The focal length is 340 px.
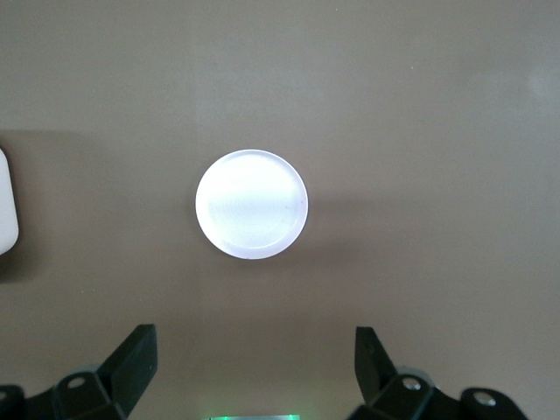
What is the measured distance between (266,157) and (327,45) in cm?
20.0

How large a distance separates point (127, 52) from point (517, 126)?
648 mm

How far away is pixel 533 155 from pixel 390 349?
16.94 inches

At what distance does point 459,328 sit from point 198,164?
0.571m

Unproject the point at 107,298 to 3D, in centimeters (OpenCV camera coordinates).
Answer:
(-31.5, 15.7, 60.6)

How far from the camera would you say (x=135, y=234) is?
1.913 ft

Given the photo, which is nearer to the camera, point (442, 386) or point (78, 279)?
point (78, 279)

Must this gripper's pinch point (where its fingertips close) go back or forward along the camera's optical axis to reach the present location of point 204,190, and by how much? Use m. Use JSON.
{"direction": "forward", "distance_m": 0.398}

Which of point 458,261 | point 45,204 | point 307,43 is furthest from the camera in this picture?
point 458,261

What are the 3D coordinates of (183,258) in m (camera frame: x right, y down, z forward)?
(-0.174, 0.082, 0.595)

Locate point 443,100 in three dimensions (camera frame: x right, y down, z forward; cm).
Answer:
(26.5, -18.3, 55.3)

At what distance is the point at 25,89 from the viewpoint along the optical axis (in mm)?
528

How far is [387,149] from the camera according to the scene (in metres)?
0.567

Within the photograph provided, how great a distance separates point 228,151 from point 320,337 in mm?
378

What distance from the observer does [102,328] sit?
61.7cm

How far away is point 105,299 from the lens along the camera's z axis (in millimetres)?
606

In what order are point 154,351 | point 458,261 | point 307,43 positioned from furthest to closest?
point 458,261, point 307,43, point 154,351

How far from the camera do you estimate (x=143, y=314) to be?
614 millimetres

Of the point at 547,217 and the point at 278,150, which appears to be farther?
the point at 547,217

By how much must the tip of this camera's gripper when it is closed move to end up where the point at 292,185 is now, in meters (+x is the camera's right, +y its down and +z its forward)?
(0.028, -0.103, 0.405)

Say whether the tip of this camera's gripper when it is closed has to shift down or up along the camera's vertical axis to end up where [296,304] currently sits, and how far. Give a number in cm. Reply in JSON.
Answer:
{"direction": "down", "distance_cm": 11.1}

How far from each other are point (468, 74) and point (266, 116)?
336 mm

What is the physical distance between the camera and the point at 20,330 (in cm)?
61.2

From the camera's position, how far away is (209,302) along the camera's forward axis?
613 mm

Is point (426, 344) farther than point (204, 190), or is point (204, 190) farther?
point (426, 344)

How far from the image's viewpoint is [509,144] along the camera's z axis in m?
0.572

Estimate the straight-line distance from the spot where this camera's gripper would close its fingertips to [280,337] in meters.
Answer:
0.499
